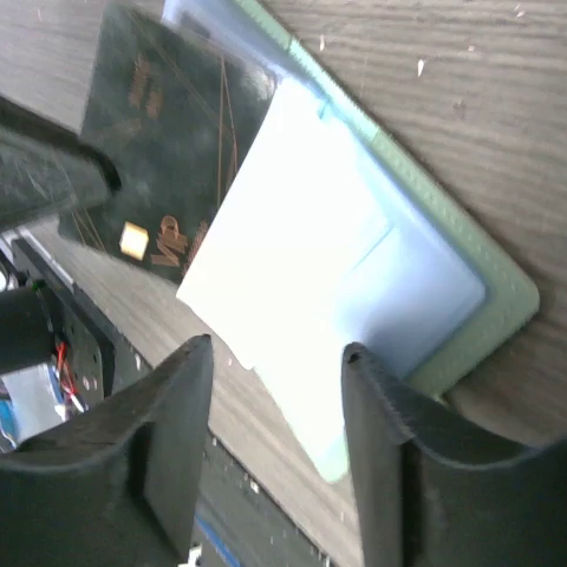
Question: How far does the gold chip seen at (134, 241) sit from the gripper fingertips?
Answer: That's about 7.2 cm.

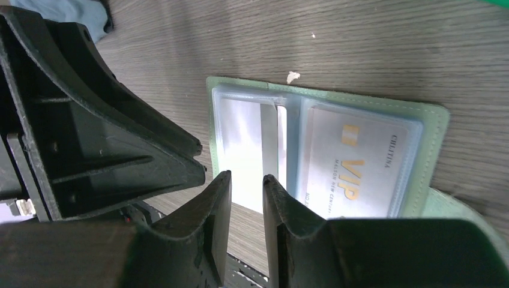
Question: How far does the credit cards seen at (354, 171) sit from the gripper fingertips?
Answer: That's about 6.1 cm.

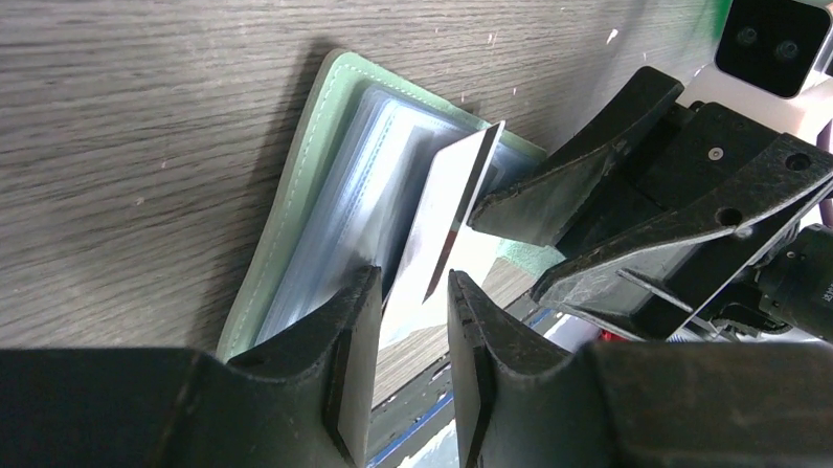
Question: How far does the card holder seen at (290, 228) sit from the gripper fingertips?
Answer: That's about 4.5 cm.

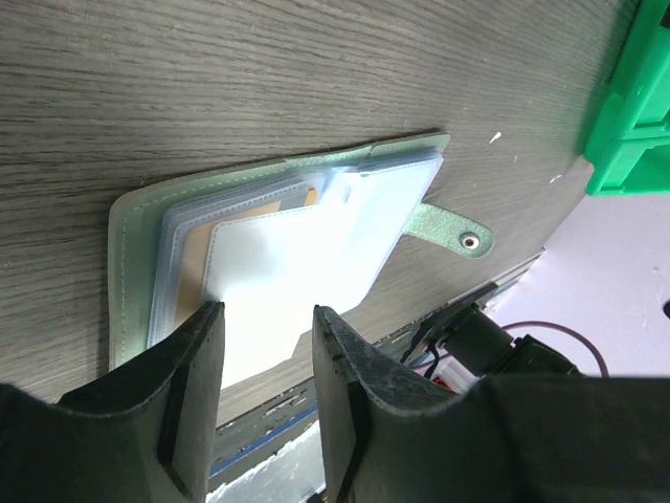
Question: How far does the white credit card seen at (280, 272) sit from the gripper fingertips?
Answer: That's about 2.5 cm.

